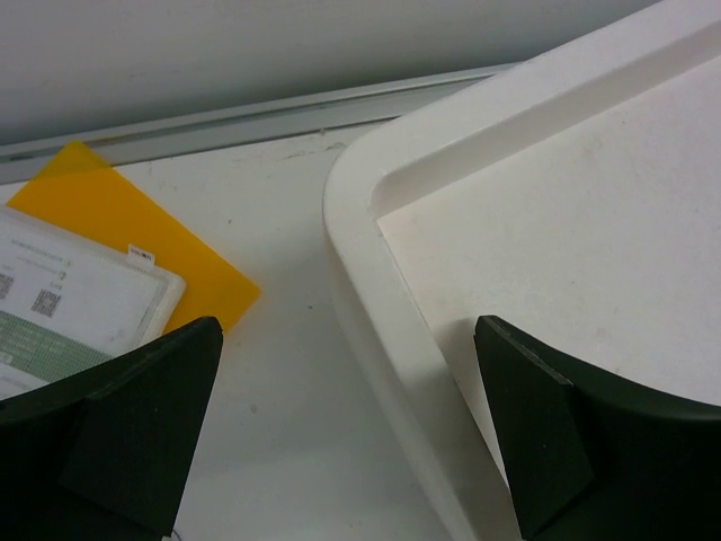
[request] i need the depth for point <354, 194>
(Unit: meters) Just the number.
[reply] 0.131
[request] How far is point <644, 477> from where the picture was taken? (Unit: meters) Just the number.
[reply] 0.061
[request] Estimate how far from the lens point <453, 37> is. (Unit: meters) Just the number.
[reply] 0.425
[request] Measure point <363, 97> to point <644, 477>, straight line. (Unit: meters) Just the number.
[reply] 0.430
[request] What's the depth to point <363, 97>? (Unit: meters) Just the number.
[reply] 0.437
